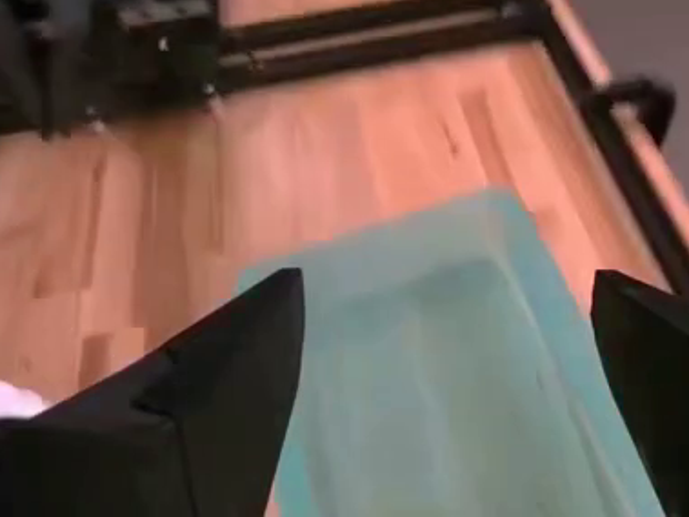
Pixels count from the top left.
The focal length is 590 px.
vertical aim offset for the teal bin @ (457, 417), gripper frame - down by 0.205m
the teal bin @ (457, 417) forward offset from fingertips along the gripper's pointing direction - 0.197m
